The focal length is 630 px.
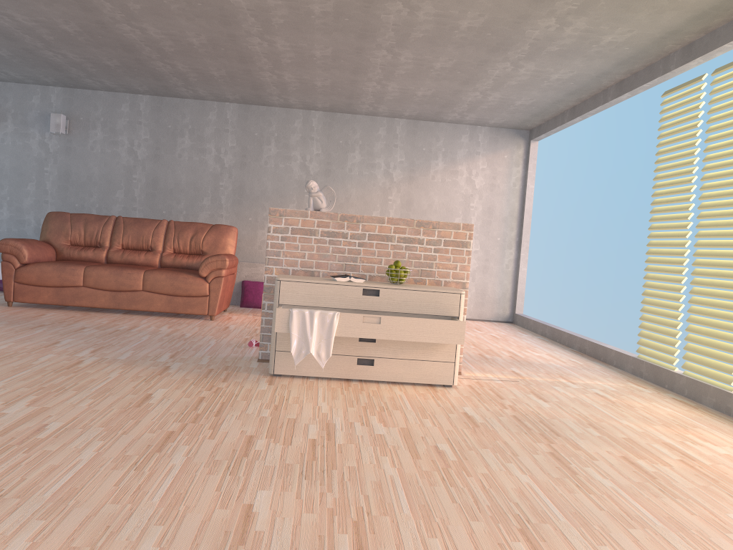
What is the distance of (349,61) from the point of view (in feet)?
18.5

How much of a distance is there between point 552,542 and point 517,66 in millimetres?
4418

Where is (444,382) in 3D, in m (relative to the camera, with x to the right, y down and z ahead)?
(0.49, 0.67, 3.98)

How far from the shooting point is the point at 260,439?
105 inches

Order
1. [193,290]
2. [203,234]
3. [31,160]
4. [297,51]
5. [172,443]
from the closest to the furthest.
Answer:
[172,443], [297,51], [193,290], [203,234], [31,160]

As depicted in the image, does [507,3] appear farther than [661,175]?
No

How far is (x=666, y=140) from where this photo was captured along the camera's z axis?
15.9 ft

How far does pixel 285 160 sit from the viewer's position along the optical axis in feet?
25.9

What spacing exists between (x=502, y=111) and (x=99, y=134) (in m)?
4.81

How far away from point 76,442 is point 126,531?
0.83 metres

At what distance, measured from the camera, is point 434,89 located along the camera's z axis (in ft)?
21.0

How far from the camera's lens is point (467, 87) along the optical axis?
20.4 ft

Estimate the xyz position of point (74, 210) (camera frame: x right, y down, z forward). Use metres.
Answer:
(-3.56, -0.79, 7.75)

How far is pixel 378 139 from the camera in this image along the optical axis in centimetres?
795

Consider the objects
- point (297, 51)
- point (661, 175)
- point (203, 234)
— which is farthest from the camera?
point (203, 234)

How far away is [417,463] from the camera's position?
8.29 ft

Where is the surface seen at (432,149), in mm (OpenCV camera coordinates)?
(835, -1584, 8005)

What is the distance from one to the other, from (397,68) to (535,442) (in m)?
3.88

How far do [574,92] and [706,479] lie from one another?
439 cm

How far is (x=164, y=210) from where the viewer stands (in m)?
7.82

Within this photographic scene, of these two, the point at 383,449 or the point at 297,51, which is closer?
the point at 383,449

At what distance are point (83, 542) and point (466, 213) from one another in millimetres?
6858

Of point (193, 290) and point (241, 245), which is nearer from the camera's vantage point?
point (193, 290)
